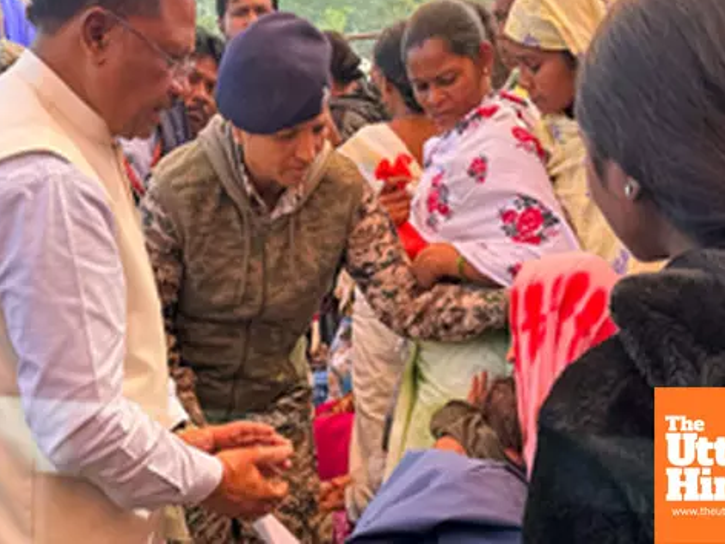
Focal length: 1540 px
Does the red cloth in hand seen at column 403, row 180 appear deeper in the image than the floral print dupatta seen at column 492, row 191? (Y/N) Y
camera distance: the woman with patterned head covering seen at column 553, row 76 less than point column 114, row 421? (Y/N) N
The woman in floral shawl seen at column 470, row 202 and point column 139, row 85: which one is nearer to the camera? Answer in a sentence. Between the woman in floral shawl seen at column 470, row 202 and point column 139, row 85, the lens is nearest to point column 139, row 85.
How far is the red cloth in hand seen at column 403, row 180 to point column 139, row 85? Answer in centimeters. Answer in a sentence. The Euclidean distance from the red cloth in hand seen at column 403, row 180 to point column 139, row 85 measures 111.8 centimeters.
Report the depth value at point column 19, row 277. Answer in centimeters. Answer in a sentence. The distance between the lens and point column 19, row 277 is 217.5 centimeters.
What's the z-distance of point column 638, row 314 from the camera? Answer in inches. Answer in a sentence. The z-distance from the camera to point column 638, row 314 is 72.2 inches.
